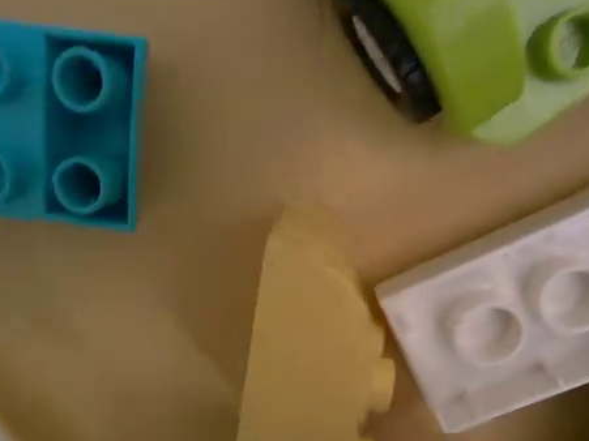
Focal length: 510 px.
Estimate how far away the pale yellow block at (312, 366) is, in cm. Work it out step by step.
Real span ≈ 2.5 cm
Endpoints: (248, 356), (393, 379)
Apparent span = √((393 − 248)² + (379 − 356)²) = 147 px
Depth = focal length × real span ÷ apparent span = 510 × 2.5 ÷ 147 = 8.7 cm
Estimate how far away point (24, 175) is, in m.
0.091
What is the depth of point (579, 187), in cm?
9.8
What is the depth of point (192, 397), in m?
0.122
